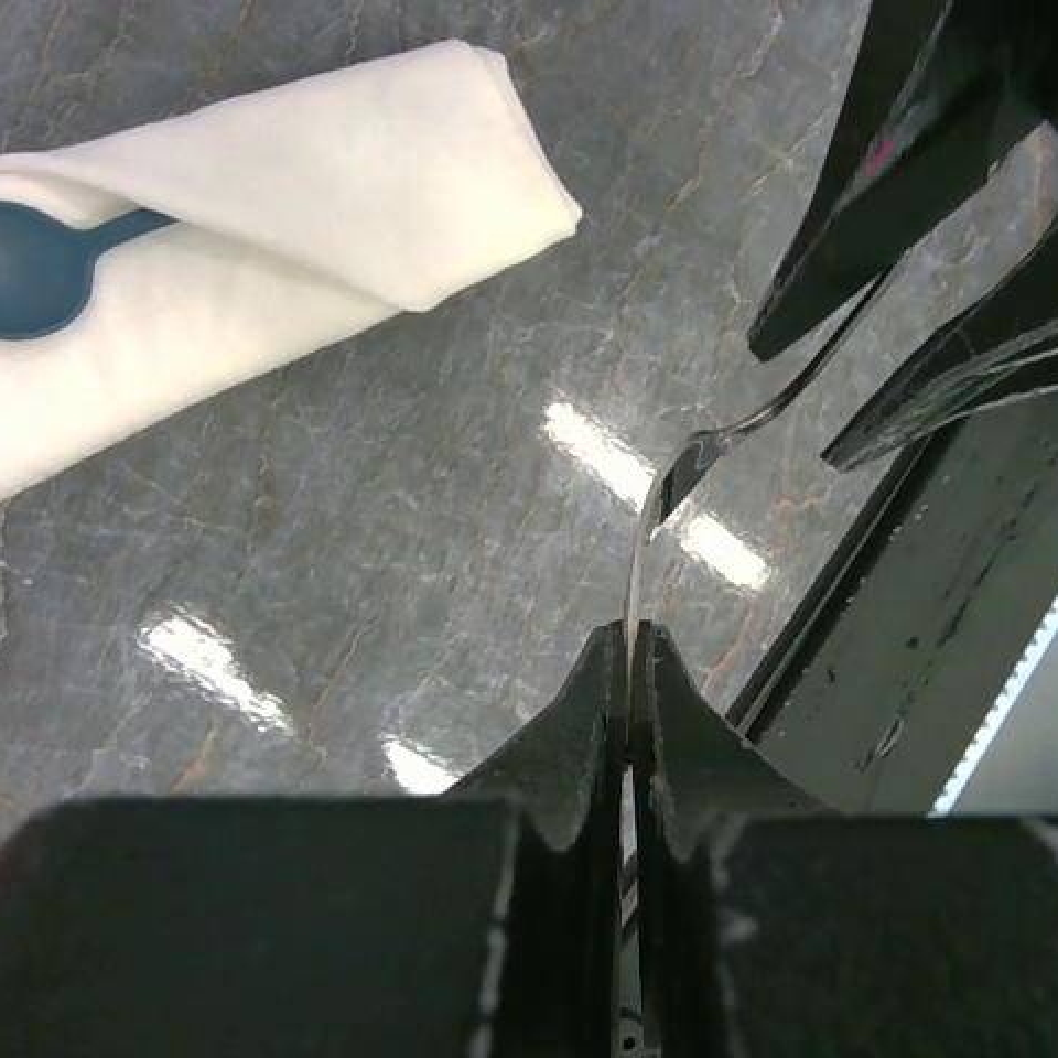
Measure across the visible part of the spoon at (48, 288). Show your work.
Real span ≈ 3.7 cm
Opposite edges: (48, 214), (48, 333)
Apparent span = 333 − 214 = 119 px
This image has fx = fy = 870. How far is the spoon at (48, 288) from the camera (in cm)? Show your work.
Depth = focal length × real span ÷ apparent span = 870 × 3.7 ÷ 119 = 27.1 cm
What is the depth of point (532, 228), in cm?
32.7
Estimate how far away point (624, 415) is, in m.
0.377
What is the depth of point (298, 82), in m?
0.300
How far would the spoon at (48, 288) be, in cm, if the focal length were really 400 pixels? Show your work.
Depth = focal length × real span ÷ apparent span = 400 × 3.7 ÷ 119 = 12.4 cm
